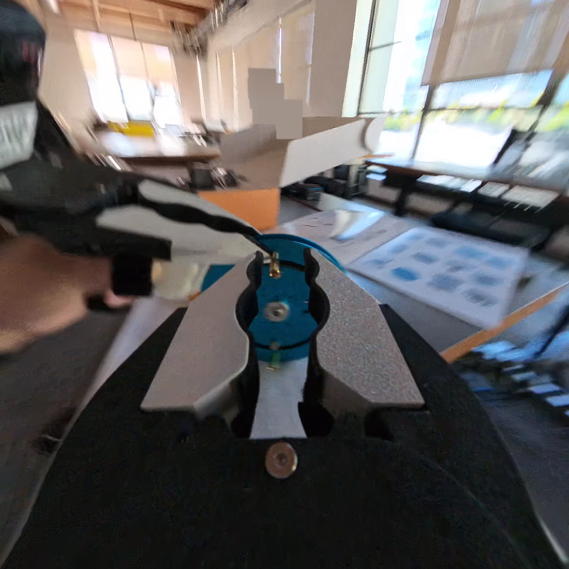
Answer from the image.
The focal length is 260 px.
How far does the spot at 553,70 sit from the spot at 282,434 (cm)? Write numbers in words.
Three hundred seventy-eight centimetres.

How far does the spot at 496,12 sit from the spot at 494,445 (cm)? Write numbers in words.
Four hundred fourteen centimetres.

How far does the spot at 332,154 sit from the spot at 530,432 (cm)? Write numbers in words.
One hundred nineteen centimetres.

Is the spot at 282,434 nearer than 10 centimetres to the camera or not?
No.

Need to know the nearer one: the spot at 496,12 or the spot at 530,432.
The spot at 530,432.

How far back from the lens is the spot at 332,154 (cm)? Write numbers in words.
Fifty-eight centimetres.

